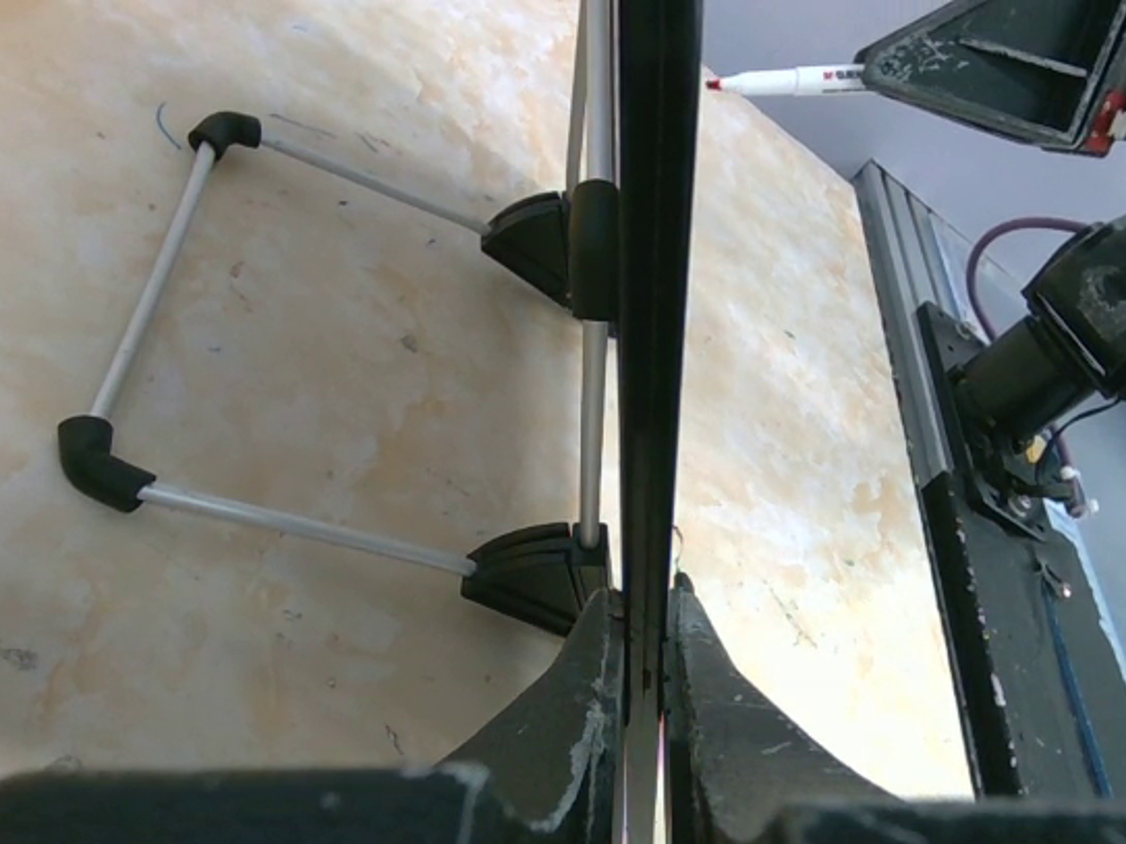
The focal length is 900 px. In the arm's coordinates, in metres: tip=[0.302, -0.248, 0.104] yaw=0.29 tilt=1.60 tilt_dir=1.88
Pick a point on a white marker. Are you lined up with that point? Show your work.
White marker: pixel (809, 81)
Spot straight below the gripper: (426, 818)
Gap right in the image ≈ 0.061 m
Gap up in the image ≈ 0.251 m
Image right, in the arm's axes = (cos(yaw), sin(yaw)) = (cos(0.29), sin(0.29)) = (0.958, 0.286)
Image up, in the arm's axes = (-sin(yaw), cos(yaw)) = (-0.286, 0.958)
Move = gap right × image right + gap up × image up = 0.061 × (0.958, 0.286) + 0.251 × (-0.286, 0.958) = (-0.013, 0.258) m
Target = tip + move = (0.302, -0.248) + (-0.013, 0.258) = (0.289, 0.010) m
Length of the move = √((-0.013)² + 0.258²) = 0.258 m
Lined up (within 0.02 m)? 0.258 ≥ 0.02, so no
